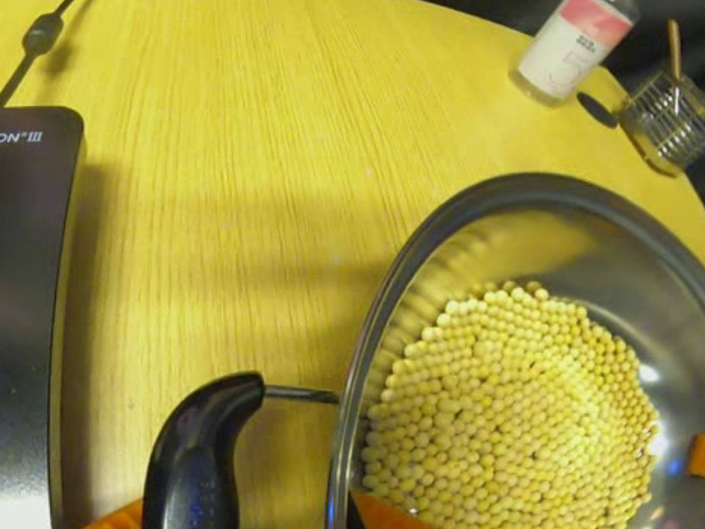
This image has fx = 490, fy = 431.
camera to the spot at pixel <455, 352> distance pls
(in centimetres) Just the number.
19.3

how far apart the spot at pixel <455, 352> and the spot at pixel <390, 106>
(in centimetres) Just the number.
18.8

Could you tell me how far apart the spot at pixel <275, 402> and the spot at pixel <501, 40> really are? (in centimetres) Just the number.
46.3

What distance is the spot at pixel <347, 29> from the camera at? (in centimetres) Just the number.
34.3

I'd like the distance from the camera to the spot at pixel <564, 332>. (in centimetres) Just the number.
21.5

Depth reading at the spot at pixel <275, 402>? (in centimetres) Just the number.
17.2

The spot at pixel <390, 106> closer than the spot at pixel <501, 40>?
Yes

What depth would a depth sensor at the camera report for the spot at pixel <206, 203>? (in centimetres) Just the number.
20.9

